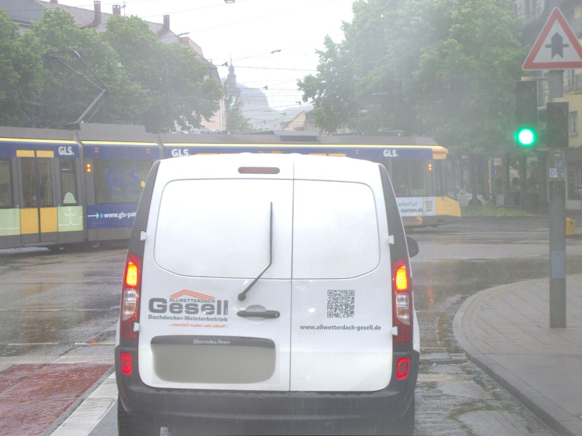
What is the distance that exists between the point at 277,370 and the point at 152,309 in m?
0.77

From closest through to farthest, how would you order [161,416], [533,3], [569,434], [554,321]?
[161,416], [569,434], [533,3], [554,321]

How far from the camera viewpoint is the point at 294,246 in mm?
6857

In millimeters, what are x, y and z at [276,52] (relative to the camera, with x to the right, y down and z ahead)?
(-78, -901, 6833)

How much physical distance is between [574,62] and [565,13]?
0.58 m

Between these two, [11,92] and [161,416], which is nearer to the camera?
[161,416]

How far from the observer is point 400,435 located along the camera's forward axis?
271 inches

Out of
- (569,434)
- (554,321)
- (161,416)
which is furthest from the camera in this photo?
(554,321)

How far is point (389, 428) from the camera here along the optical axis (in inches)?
272

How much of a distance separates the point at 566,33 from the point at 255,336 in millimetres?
8992

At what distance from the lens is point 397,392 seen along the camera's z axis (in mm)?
6853

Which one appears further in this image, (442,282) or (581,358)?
(581,358)

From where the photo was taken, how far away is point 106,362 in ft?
22.5

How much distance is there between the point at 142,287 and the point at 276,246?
79 centimetres

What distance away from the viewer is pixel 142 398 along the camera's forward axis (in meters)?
6.88

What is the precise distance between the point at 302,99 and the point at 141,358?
5.48ft

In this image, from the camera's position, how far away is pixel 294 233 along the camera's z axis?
22.5 ft

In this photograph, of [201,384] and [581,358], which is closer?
[201,384]

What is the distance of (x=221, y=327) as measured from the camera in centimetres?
686

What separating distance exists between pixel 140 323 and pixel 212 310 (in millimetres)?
400

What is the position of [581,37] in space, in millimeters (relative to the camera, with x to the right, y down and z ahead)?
(3417, -2109, 14620)

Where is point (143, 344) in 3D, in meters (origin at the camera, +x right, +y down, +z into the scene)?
(-0.82, 0.70, 6.94)

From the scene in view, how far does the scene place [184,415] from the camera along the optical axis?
677 centimetres
